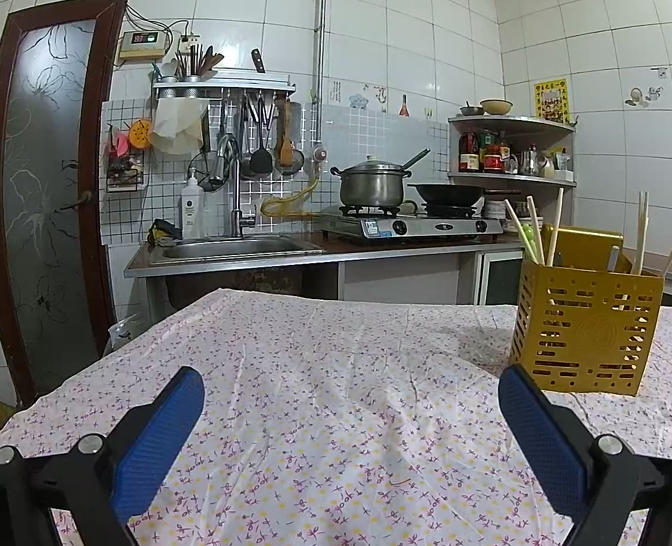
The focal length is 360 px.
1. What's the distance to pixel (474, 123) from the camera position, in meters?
I'd say 1.794 meters.
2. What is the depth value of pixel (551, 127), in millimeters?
The camera is 1614 millimeters from pixel (551, 127).
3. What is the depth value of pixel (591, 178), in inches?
It's 61.9 inches away.
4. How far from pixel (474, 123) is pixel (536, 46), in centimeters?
Somewhere around 79.5 centimeters.
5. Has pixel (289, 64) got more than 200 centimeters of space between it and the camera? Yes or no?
No
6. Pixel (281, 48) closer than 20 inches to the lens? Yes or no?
No
